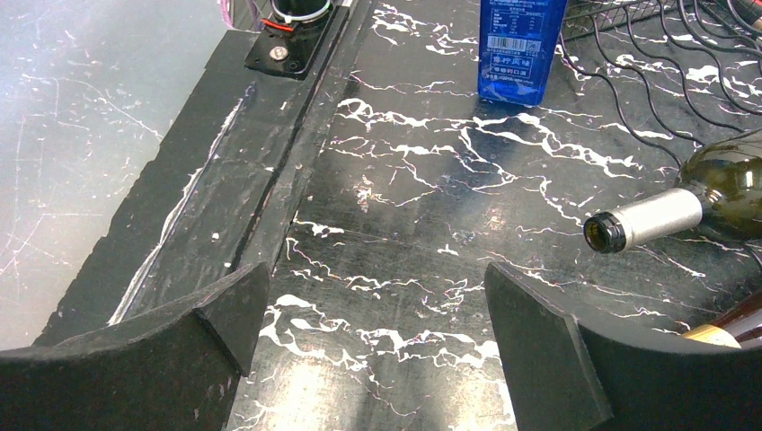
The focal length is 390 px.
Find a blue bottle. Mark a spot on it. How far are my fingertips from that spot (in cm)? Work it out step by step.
Where the fingertips would meet: at (376, 269), depth ≈ 14.9 cm
Blue bottle: at (519, 26), depth ≈ 32.6 cm
Ahead = object depth - fingertip depth = 32.6 - 14.9 = 17.7 cm
Right of the fingertips ≈ 11.8 cm
Down from the fingertips ≈ -18.2 cm
Distance = √(ahead² + right² + down²) = √(17.7² + 11.8² + (-18.2)²) = 28.0 cm
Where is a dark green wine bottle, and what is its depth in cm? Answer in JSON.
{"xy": [713, 199], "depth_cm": 25.8}
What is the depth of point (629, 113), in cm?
37.1
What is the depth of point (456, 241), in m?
0.317
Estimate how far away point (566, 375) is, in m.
0.084
